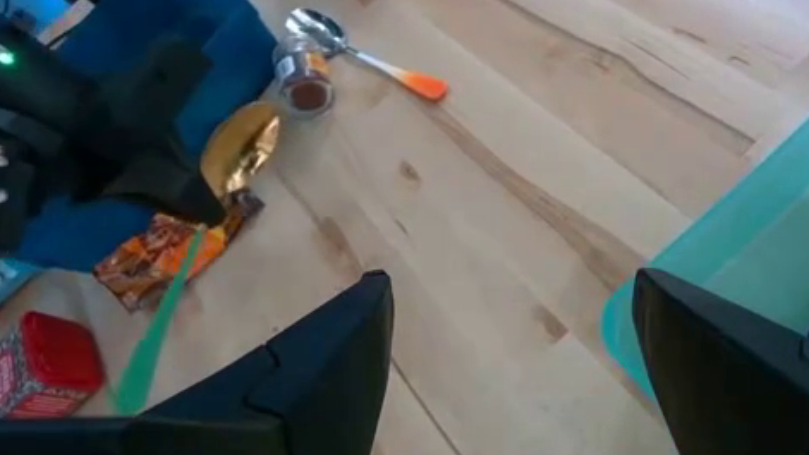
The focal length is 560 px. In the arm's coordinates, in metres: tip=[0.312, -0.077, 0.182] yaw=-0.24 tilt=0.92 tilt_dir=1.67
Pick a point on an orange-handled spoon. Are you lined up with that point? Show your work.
Orange-handled spoon: at (310, 23)
Where the gripper would land if lowered straight down: (657, 421)
Error right in the image ≈ -0.220 m
Error up in the image ≈ 0.307 m
Image right, in the arm's axes = (cos(yaw), sin(yaw)) = (cos(-0.24), sin(-0.24)) = (0.971, -0.238)
Image up, in the arm's axes = (-sin(yaw), cos(yaw)) = (0.238, 0.971)
Move = error right × image right + error up × image up = -0.220 × (0.971, -0.238) + 0.307 × (0.238, 0.971) = (-0.141, 0.350) m
Target = tip + move = (0.312, -0.077) + (-0.141, 0.350) = (0.171, 0.273) m
Length of the move = √((-0.141)² + 0.350²) = 0.377 m
Lined up (within 0.02 m)? 0.377 ≥ 0.02, so no
